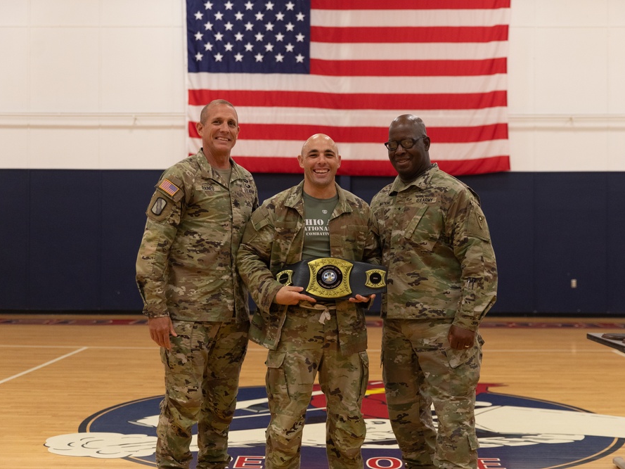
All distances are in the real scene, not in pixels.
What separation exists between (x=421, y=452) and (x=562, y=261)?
812 centimetres

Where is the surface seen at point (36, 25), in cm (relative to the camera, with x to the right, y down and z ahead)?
(-465, -353, 1103)

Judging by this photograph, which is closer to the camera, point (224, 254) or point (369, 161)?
point (224, 254)

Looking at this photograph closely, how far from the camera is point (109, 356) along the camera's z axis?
763cm

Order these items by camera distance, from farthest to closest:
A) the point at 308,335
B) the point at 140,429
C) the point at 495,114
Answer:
the point at 495,114, the point at 140,429, the point at 308,335

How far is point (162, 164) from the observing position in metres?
11.1

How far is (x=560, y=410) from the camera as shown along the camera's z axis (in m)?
5.23

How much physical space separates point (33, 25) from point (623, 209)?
10390 millimetres

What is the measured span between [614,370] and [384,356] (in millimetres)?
4385

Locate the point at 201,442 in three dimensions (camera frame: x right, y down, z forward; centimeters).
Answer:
(-62, 116, 362)

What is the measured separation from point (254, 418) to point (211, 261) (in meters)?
1.99

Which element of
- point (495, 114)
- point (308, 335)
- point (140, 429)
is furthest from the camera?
point (495, 114)

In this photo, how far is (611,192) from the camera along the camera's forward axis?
10.7 meters

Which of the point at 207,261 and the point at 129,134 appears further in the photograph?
the point at 129,134

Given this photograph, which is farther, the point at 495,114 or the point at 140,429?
the point at 495,114

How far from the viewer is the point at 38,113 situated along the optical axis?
437 inches

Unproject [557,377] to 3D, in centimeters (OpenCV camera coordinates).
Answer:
(246, 144, 647)

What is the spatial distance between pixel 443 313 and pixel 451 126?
25.1 feet

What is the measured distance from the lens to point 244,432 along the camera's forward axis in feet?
15.3

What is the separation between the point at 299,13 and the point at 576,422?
8.00 meters

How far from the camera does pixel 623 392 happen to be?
230 inches

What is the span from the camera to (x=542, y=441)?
4414 mm

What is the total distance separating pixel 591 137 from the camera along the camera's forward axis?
1069 cm
